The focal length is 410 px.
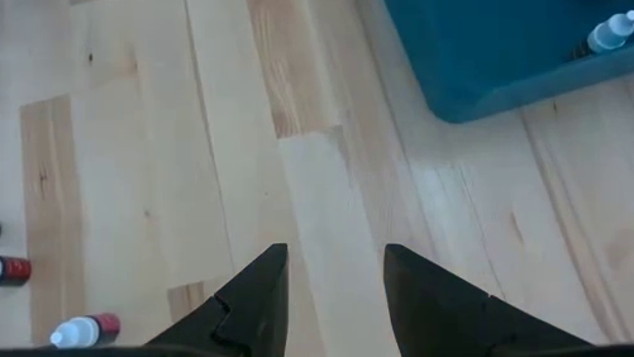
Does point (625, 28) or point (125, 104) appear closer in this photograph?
point (625, 28)

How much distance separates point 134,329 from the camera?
244 mm

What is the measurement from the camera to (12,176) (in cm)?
27.3

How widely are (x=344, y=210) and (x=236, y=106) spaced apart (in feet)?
0.34

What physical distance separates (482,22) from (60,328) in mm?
325

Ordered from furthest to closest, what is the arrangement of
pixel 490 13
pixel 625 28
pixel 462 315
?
pixel 490 13
pixel 625 28
pixel 462 315

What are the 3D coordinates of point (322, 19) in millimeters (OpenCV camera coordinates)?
(3, -114, 297)

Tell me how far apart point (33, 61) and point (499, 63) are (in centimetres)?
33.5

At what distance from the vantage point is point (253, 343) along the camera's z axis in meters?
0.06

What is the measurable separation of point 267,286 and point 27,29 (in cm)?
33.8

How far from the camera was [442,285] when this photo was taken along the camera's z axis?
0.263 ft

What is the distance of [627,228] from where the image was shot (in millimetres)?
253

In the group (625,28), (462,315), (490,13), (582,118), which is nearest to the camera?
(462,315)

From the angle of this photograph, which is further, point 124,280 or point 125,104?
point 125,104

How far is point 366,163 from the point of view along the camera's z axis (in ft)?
0.88

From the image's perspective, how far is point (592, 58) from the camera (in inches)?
8.85

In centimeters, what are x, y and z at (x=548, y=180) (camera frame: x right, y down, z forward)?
(14.4, 0.1, 26.2)

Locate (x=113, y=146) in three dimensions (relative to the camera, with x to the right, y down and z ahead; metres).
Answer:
(-0.141, -0.022, 0.276)

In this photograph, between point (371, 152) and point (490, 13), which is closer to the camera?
point (371, 152)

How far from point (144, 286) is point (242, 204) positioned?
0.262ft

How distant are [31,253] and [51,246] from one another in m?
0.01

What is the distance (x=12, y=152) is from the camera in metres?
0.28

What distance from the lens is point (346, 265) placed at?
251mm
